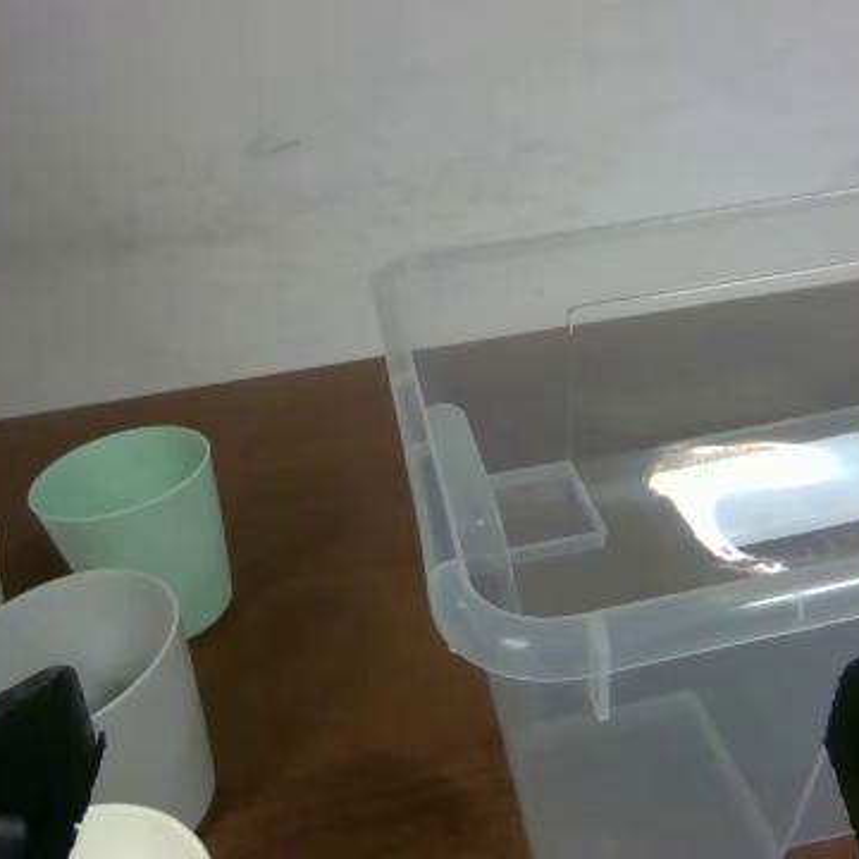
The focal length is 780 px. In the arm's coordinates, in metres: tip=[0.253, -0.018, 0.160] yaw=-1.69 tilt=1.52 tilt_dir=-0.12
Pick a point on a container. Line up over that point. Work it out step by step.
Container: pixel (814, 430)
Where the gripper would land: below the image
Gap right in the image ≈ 0.185 m
Gap up in the image ≈ 0.327 m
Image right, in the arm's axes = (cos(yaw), sin(yaw)) = (cos(-1.69), sin(-1.69)) = (-0.119, -0.993)
Image up, in the arm's axes = (-sin(yaw), cos(yaw)) = (0.993, -0.119)
Move = gap right * image right + gap up * image up = 0.185 * (-0.119, -0.993) + 0.327 * (0.993, -0.119) = (0.303, -0.223) m
New position = tip + move = (0.253, -0.018) + (0.303, -0.223) = (0.556, -0.241) m
Distance to move = sqrt(0.303^2 + (-0.223)^2) = 0.376 m
Lined up before the move (within 0.02 m)? 0.376 >= 0.02, so no
